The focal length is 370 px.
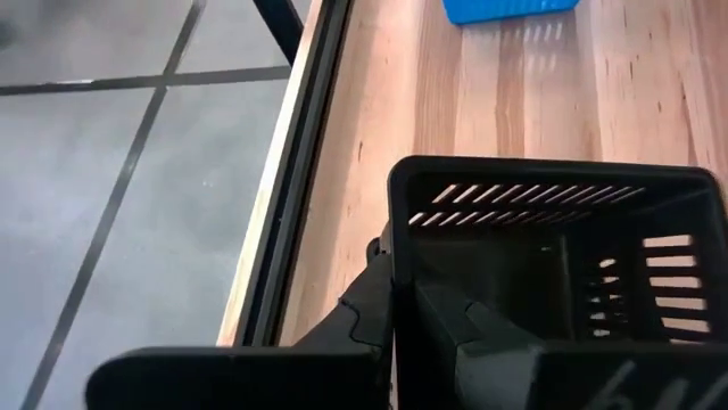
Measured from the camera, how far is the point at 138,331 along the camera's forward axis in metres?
1.247

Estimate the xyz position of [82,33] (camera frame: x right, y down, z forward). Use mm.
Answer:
(-1590, -977, 2038)

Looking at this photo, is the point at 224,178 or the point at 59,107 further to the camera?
the point at 59,107

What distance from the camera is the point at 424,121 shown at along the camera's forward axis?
25.4 cm

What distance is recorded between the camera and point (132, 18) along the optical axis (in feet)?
6.444

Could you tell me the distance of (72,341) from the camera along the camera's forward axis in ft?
4.292

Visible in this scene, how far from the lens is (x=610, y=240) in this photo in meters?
0.155

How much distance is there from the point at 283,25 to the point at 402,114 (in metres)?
0.172

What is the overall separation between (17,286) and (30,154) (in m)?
0.683

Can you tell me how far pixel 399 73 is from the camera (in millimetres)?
275

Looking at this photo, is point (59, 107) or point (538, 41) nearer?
point (538, 41)

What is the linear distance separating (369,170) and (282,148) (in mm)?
62

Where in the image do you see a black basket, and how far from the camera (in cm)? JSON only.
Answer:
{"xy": [546, 284], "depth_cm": 16.7}

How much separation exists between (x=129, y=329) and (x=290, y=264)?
1.340 meters

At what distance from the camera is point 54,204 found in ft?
5.238

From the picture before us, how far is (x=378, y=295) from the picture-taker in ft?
0.252

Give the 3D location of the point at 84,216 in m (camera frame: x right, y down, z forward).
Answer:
(-1.174, 0.035, 1.517)

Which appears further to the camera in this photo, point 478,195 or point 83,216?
point 83,216
